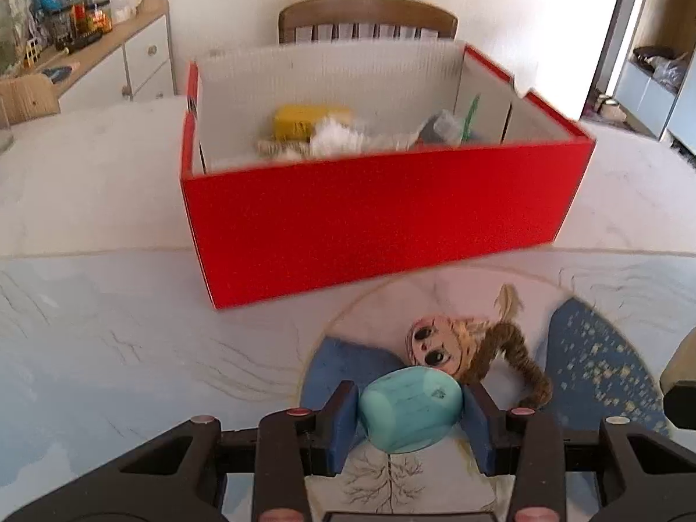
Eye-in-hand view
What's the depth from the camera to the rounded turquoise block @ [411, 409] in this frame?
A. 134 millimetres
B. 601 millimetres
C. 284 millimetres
A
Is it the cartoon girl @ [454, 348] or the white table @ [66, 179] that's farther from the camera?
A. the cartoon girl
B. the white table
B
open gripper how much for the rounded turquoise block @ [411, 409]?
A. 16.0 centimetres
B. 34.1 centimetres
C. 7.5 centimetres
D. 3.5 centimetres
D
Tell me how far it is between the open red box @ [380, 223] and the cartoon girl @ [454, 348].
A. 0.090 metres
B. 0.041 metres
A
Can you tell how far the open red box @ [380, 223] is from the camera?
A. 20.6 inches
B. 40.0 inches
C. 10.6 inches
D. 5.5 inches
C
